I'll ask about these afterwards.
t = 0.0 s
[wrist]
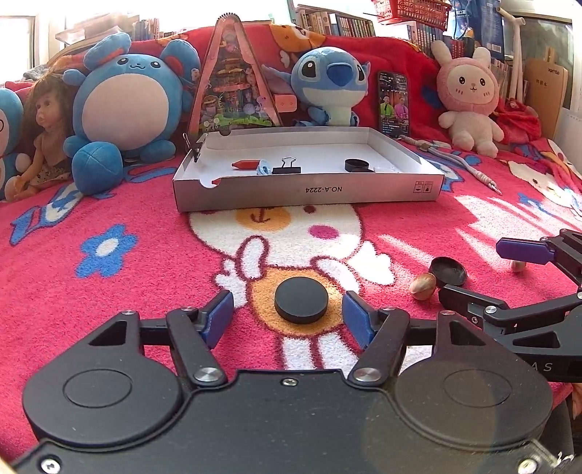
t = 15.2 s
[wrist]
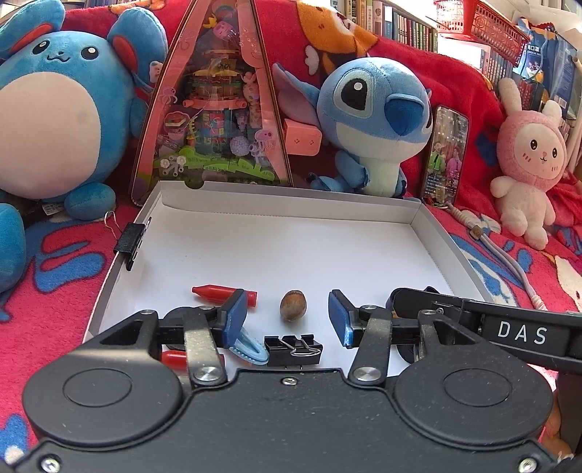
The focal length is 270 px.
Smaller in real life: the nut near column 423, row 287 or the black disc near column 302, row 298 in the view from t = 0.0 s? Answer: nut
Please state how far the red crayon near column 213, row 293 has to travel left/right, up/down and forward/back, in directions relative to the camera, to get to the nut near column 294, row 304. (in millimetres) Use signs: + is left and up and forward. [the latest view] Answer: [-55, -6, -3]
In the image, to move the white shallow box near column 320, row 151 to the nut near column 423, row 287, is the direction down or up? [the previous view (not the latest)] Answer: down
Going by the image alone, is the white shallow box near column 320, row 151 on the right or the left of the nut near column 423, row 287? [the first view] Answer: left
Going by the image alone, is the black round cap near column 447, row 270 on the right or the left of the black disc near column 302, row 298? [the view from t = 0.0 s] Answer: right
